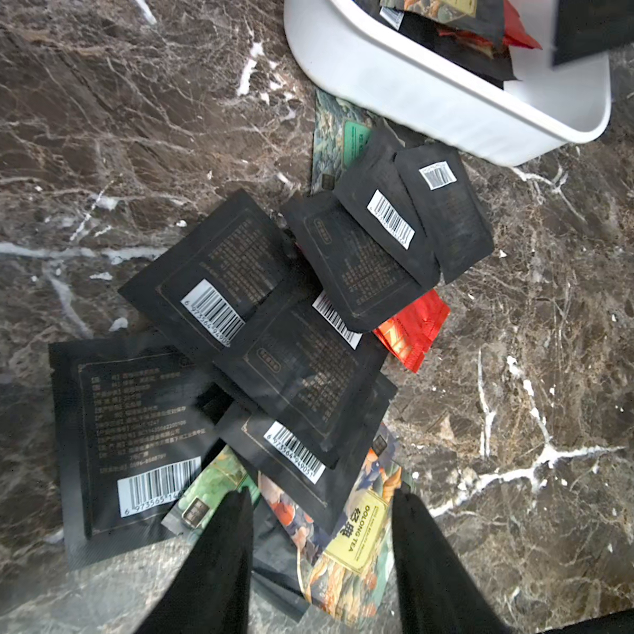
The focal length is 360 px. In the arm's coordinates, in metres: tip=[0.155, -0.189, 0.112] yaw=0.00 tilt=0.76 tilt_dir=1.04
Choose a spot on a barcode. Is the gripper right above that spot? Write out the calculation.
Barcode: at (155, 487)
Going straight down, the gripper lands at: (256, 450)
Error right in the picture ~ -0.043 m
Error up in the picture ~ -0.014 m
Picture right, in the arm's axes = (cos(yaw), sin(yaw)) = (cos(0.00), sin(0.00)) = (1.000, 0.000)
Picture up, in the arm's axes = (-sin(yaw), cos(yaw)) = (0.000, 1.000)
Move = error right * picture right + error up * picture up = -0.043 * (1.000, 0.000) + (-0.014) * (0.000, 1.000) = (-0.043, -0.014) m
New position = tip + move = (0.155, -0.189) + (-0.043, -0.014) = (0.112, -0.203) m
Length of the move = sqrt((-0.043)**2 + (-0.014)**2) = 0.045 m
Lined up (within 0.02 m)? 0.045 >= 0.02, so no
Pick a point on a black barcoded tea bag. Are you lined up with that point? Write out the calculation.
Black barcoded tea bag: at (432, 170)
Going straight down, the gripper lands at: (256, 450)
Error right in the picture ~ 0.121 m
Error up in the picture ~ 0.166 m
Picture right, in the arm's axes = (cos(yaw), sin(yaw)) = (cos(0.00), sin(0.00)) = (1.000, 0.000)
Picture up, in the arm's axes = (-sin(yaw), cos(yaw)) = (0.000, 1.000)
Move = error right * picture right + error up * picture up = 0.121 * (1.000, 0.000) + 0.166 * (0.000, 1.000) = (0.121, 0.166) m
New position = tip + move = (0.155, -0.189) + (0.121, 0.166) = (0.276, -0.023) m
Length of the move = sqrt(0.121**2 + 0.166**2) = 0.205 m
Lined up (within 0.02 m)? 0.205 >= 0.02, so no
